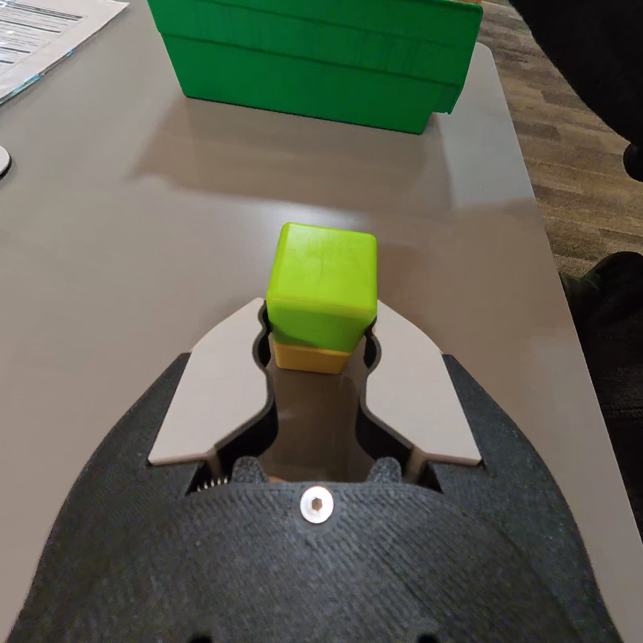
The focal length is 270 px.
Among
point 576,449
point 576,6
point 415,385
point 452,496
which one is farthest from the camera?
point 576,6

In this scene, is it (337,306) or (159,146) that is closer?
(337,306)

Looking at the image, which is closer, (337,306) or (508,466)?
(508,466)

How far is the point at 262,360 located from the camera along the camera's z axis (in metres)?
0.105

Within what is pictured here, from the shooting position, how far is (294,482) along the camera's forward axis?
0.474 feet

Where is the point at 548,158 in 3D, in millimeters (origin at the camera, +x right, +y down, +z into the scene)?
(1374, -985, 1631)

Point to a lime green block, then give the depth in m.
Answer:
[322, 282], 0.101 m

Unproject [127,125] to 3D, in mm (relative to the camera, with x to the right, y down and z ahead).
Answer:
(-188, -189, 261)

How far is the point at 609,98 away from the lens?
0.235 metres

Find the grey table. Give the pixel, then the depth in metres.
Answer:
(139, 243), 0.202 metres

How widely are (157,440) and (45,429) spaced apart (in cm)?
13.5

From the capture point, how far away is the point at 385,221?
0.790 feet

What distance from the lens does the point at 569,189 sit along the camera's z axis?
1523 millimetres

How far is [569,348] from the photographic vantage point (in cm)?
20.1

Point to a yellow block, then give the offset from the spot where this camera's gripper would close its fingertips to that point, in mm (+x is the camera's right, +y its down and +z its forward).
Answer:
(309, 360), offset (-5, 30, 1)

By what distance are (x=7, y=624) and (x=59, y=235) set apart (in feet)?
0.708

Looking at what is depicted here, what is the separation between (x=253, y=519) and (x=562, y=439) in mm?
207

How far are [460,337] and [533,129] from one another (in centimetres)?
240.2

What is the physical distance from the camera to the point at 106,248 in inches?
7.75

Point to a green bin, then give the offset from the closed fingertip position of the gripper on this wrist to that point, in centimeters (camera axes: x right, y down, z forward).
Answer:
(313, 69), offset (-0.6, -23.1, 11.3)

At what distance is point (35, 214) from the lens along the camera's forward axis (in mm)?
204
